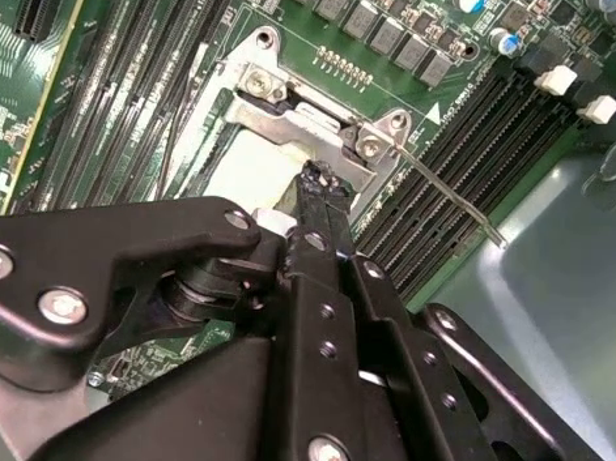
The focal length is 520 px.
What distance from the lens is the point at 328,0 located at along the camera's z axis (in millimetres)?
161

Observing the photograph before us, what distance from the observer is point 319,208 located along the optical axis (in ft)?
0.50

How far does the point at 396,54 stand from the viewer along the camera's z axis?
172mm

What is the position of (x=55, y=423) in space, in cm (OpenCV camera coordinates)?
(-3.2, 2.4, 6.2)

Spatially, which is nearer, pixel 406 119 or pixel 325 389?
pixel 325 389

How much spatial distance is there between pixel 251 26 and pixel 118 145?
0.211ft

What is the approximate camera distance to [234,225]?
4.45 inches

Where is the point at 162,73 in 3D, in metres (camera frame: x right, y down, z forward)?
(-0.050, -0.054, 0.175)

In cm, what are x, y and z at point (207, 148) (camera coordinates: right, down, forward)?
(-3.7, -3.0, 18.9)

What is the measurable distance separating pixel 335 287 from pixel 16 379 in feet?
0.21

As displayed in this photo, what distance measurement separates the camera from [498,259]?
0.706 feet

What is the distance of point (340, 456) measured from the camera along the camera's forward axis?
2.55 inches

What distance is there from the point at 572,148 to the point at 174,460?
19.1 cm

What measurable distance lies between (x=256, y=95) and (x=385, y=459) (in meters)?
0.13

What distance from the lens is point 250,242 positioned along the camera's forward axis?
112mm

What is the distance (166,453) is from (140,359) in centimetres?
19.9

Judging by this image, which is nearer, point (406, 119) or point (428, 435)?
point (428, 435)

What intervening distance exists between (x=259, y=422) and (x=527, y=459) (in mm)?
58

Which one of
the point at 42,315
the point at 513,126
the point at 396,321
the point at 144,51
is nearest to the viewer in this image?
the point at 42,315

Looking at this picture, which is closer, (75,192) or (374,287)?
(374,287)

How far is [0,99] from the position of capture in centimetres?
17.6

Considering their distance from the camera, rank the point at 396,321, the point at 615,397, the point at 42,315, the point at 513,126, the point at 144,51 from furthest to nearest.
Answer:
the point at 513,126, the point at 144,51, the point at 615,397, the point at 396,321, the point at 42,315

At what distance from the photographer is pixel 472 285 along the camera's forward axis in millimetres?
217
